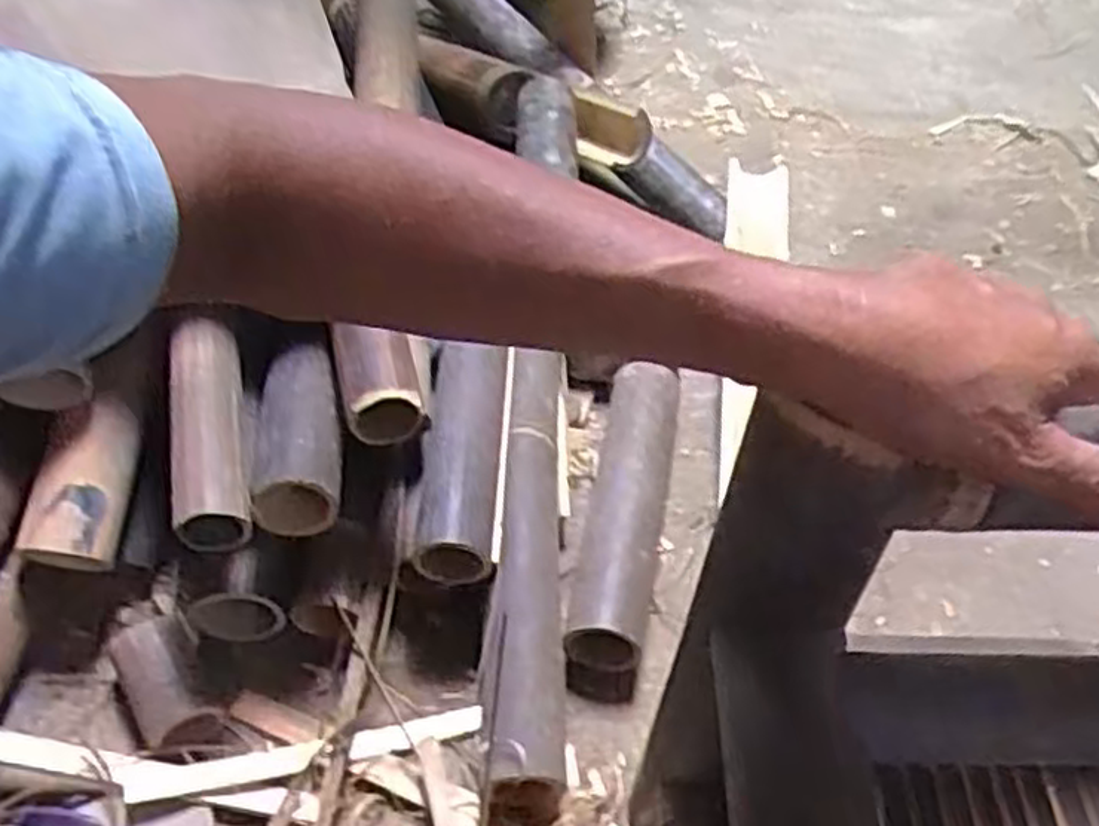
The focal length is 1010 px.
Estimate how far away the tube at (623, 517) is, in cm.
90.1
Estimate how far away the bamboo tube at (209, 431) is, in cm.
73.6
